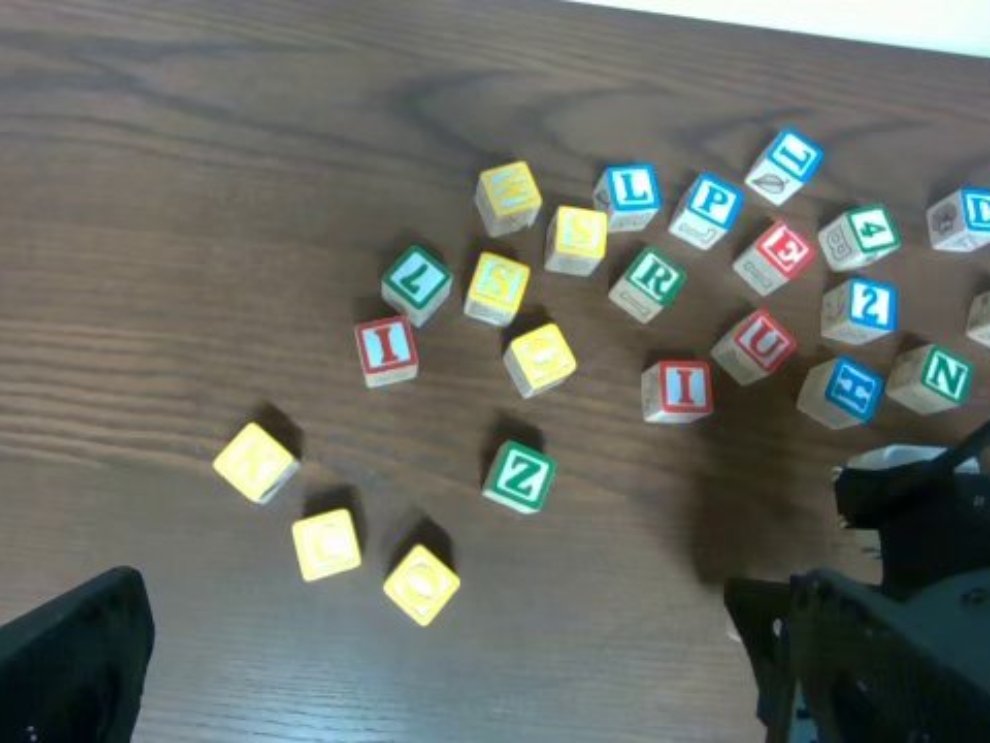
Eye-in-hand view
Are the jaws located right of the block at pixel (786, 164) in this frame? Return a boolean.
false

What horizontal direction, left or right, takes the block at pixel (786, 164) to the yellow wooden cube at pixel (421, 587) in this picture?
left

If the gripper were moved 20 centimetres forward, would its fingertips pass beyond the block at pixel (786, 164)? Return a boolean.
false

